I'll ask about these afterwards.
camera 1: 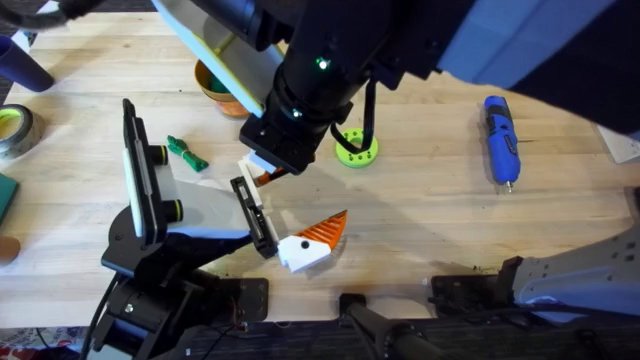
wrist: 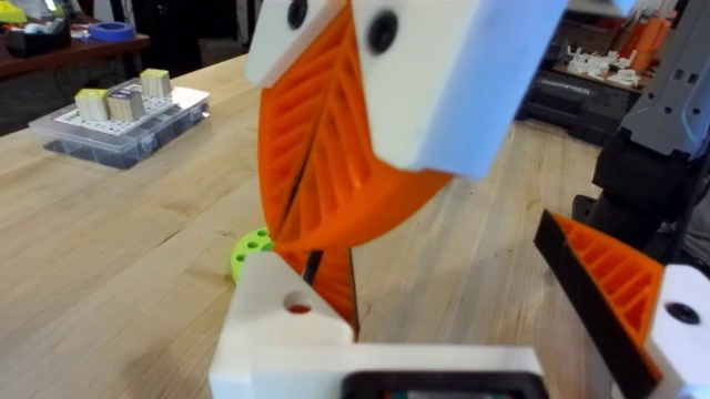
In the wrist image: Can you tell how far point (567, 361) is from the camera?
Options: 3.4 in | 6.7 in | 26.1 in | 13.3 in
13.3 in
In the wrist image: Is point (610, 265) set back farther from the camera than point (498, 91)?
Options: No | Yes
Yes
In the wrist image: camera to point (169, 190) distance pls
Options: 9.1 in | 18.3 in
18.3 in
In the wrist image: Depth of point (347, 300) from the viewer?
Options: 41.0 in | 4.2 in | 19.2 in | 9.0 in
4.2 in
